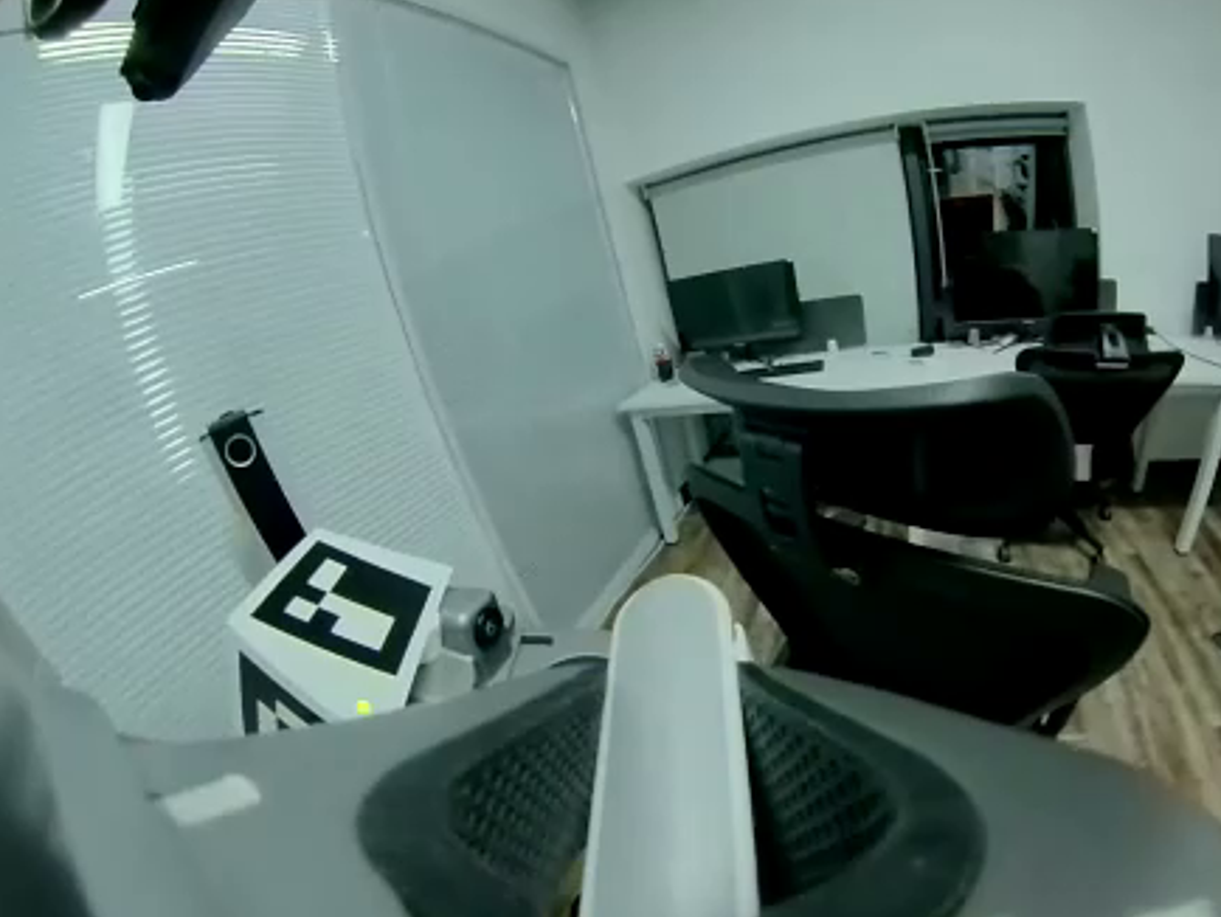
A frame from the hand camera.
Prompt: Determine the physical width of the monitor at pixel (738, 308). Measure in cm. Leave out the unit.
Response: 35

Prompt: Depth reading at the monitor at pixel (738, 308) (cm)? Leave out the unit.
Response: 188

